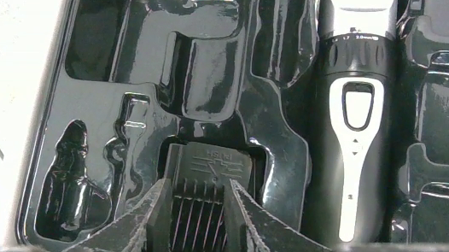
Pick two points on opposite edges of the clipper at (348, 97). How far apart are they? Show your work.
Physical size ≈ 3.2 cm
Endpoints: (317, 96), (389, 99)
Size in the image = √((389 - 317)² + (99 - 96)²) = 72 px
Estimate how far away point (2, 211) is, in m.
0.170
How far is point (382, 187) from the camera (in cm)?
15.0
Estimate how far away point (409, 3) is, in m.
0.165
